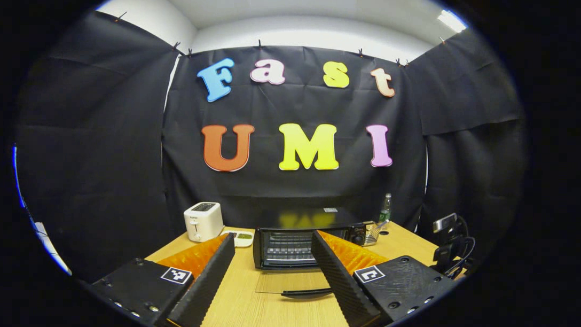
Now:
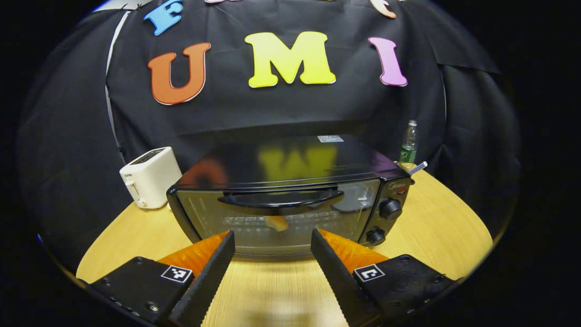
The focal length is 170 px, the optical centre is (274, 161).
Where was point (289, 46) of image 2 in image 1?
[309, 138]
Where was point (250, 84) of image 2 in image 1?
[280, 167]
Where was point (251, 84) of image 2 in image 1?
[280, 167]
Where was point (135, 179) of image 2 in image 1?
[199, 221]
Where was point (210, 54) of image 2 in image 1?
[253, 136]
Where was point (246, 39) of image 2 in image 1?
[280, 128]
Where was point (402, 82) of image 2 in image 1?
[388, 162]
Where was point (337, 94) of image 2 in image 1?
[338, 177]
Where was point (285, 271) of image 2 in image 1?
[303, 278]
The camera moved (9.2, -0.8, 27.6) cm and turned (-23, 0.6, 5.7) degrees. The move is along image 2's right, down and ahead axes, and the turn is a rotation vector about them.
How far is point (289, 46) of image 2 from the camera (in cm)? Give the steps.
In image 1: (309, 138)
Lens distortion: too large to triangulate
Depth by eye ≈ 48.5 cm
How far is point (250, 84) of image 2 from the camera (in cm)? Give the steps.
In image 1: (280, 167)
Lens distortion: too large to triangulate
Depth by eye ≈ 53.3 cm
